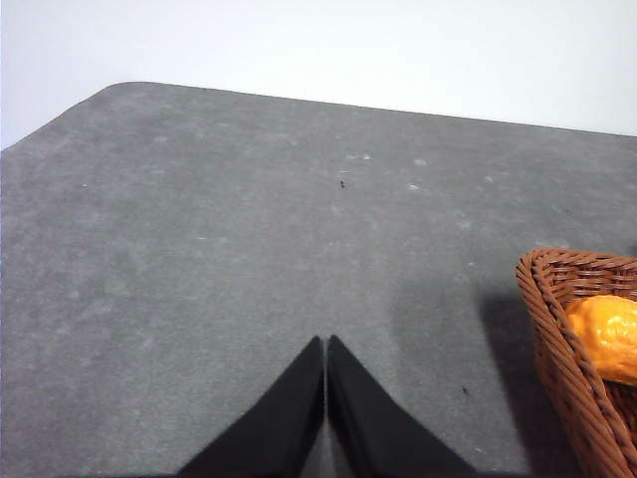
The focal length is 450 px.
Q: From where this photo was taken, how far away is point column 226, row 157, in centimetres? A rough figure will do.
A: 51
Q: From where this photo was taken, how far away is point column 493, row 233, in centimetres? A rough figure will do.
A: 43
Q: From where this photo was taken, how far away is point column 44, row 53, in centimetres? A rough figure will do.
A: 69
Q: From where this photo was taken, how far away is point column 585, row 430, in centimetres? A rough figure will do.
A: 18
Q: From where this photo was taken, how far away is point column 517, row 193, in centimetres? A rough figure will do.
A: 51
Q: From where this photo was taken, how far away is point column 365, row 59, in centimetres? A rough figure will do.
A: 69
